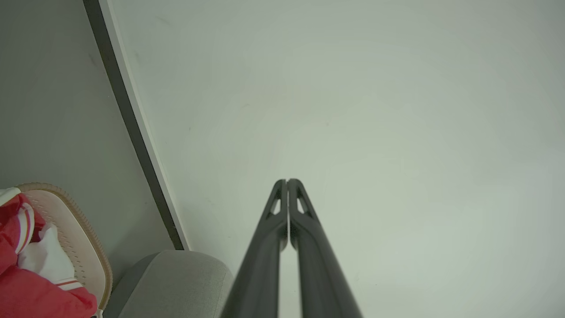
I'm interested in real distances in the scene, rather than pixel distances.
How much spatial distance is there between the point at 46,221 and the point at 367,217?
89.2 cm

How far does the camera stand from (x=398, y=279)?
1.046 metres

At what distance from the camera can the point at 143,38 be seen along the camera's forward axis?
0.535 meters

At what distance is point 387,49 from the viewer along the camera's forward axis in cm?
53.6

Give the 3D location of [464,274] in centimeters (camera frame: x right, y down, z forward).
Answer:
(87.6, 51.4, 100.3)

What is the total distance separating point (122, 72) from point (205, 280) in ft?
2.026

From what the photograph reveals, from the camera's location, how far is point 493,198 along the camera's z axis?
76.1 centimetres

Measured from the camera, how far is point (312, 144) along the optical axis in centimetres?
67.9

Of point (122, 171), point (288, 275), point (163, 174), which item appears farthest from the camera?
point (288, 275)

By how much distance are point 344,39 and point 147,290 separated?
2.698ft

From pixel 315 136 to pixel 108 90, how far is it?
1.998 feet

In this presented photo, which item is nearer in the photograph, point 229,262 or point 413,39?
point 413,39

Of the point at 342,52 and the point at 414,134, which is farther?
the point at 414,134

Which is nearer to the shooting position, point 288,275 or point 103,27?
point 103,27

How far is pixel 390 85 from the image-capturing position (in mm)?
580

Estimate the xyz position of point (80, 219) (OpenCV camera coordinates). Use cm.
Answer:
(-35.9, 9.2, 36.6)

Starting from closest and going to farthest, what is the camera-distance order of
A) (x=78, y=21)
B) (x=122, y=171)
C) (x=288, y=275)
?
(x=78, y=21) < (x=122, y=171) < (x=288, y=275)

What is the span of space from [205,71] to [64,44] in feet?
1.029

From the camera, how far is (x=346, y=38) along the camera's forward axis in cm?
52.6

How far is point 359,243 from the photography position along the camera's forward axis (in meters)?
0.913

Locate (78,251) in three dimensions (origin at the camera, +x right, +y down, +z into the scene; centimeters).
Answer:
(-39.5, 16.0, 39.6)

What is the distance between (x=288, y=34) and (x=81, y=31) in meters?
0.508

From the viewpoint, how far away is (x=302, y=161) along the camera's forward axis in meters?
0.713
